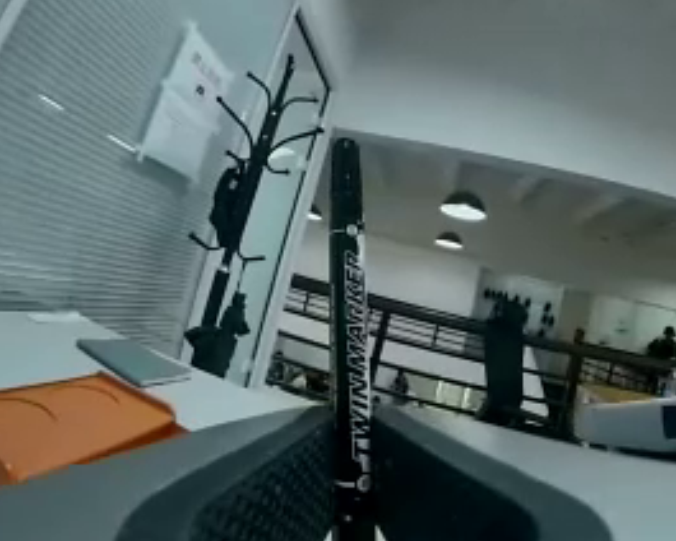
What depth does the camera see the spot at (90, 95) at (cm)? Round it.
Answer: Close to 86 centimeters.
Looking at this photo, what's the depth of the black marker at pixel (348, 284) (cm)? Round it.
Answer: It's 11 centimeters away.
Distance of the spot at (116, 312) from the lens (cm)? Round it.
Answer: Looks like 119 centimeters.
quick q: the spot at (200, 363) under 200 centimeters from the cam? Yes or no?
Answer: yes
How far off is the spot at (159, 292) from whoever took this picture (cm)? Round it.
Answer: Looks like 138 centimeters.
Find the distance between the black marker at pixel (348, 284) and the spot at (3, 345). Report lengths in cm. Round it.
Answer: It comes to 82 centimeters.
